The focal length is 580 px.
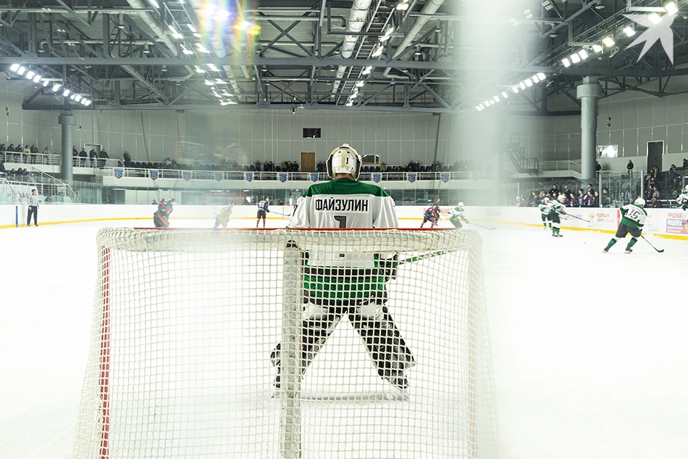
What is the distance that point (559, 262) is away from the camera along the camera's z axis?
30.5 feet

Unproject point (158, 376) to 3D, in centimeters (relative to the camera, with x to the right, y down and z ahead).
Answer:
(-95, 75, 296)

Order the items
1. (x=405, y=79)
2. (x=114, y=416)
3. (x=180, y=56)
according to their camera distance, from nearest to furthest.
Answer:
(x=114, y=416), (x=180, y=56), (x=405, y=79)

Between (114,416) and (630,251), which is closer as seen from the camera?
(114,416)

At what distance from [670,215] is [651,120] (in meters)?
15.6

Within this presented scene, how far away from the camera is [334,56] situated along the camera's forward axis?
2064 cm

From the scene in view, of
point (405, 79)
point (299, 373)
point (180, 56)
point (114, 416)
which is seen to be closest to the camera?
point (299, 373)

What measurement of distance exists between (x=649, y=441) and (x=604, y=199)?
52.9ft

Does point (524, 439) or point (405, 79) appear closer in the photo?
point (524, 439)

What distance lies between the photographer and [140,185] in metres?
28.0

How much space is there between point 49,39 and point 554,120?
24365 millimetres

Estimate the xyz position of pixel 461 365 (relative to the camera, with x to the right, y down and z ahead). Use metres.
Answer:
(0.46, 0.54, 2.27)

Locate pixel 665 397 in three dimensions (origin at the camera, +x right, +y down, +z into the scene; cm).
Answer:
(163, 85, 292)

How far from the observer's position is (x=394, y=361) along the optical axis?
2.21 m

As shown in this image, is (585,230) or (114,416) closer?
(114,416)

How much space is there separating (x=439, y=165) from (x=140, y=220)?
1653 centimetres

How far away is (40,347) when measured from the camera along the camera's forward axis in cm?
379

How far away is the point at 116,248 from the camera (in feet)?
6.15

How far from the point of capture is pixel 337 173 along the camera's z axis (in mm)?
2540

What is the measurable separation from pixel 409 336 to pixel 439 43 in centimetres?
1518

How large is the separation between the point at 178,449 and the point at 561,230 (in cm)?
1840

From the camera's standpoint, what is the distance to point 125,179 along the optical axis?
27953 millimetres

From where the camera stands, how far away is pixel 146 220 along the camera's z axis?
72.9 feet
